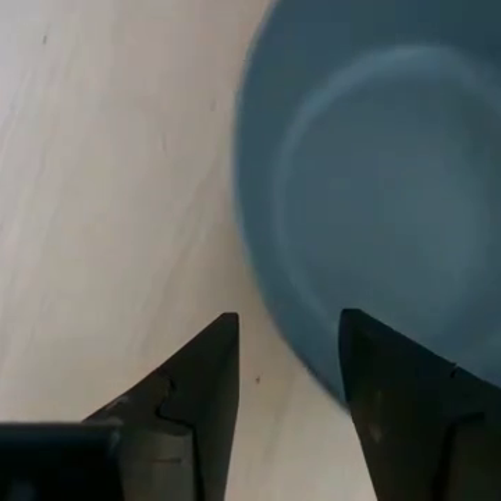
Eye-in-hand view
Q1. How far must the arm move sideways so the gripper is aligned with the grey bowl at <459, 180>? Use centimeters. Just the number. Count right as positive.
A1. +7.1

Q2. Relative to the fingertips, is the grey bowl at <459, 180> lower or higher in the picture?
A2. higher

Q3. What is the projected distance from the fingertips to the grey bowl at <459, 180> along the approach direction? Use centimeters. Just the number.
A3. 7.3

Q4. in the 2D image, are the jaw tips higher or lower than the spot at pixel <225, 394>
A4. higher

